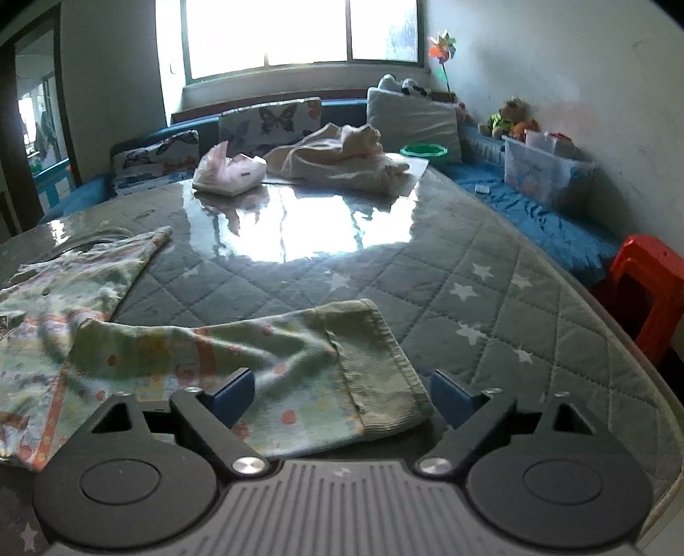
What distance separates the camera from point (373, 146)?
19.05 inches

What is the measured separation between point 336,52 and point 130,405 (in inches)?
117.12

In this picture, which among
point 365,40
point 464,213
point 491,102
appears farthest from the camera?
point 365,40

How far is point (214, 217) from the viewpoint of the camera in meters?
0.389

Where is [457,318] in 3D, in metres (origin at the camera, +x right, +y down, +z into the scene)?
(0.084, 0.017, 0.220)

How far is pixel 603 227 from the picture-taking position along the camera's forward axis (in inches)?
40.40

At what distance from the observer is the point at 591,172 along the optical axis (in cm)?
100.9

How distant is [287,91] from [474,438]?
2584 millimetres

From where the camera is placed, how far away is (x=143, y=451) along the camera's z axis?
5.3cm

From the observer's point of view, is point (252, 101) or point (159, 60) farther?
point (252, 101)

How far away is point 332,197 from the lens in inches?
16.36

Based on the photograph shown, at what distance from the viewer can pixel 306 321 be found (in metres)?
0.212

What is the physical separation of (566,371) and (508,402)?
142 mm

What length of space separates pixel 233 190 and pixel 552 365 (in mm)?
452

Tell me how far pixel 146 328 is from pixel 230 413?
14.3cm

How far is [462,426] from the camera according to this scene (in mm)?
71

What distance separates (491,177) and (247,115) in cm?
140.4

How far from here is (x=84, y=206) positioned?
4.079 feet

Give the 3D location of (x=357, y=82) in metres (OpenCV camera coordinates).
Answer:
(0.121, -1.759, 2.196)

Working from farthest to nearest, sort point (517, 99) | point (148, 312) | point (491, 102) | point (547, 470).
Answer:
point (491, 102) > point (517, 99) > point (148, 312) > point (547, 470)

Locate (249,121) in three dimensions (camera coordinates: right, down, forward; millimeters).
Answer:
(-537, -1004, 1580)

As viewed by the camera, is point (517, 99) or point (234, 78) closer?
point (517, 99)

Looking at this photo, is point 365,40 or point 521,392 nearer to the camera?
point 521,392
